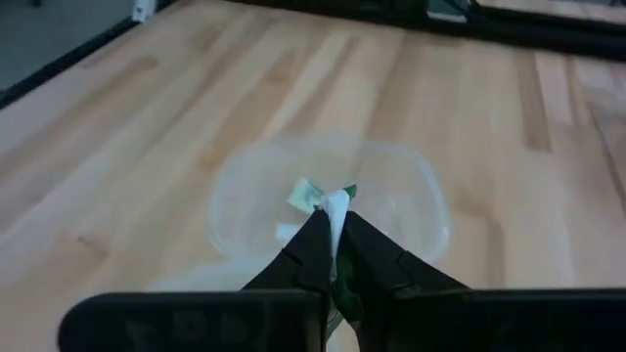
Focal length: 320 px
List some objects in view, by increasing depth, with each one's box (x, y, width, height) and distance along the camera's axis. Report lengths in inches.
- light green paper piece: [288, 178, 36, 37]; 10.2 in
- clear plastic container: [208, 137, 242, 126]; 10.3 in

